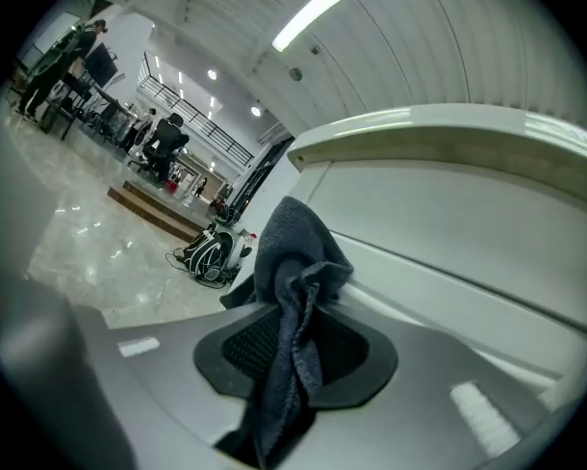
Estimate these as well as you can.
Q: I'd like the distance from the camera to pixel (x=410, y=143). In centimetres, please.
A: 9 cm.
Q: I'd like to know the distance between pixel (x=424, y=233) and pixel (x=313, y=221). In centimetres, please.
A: 8 cm.
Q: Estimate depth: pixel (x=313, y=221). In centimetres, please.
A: 10 cm.
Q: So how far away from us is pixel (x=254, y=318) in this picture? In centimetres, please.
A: 8 cm.
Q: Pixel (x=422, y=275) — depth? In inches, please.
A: 3 in.
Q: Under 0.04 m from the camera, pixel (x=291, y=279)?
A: No.
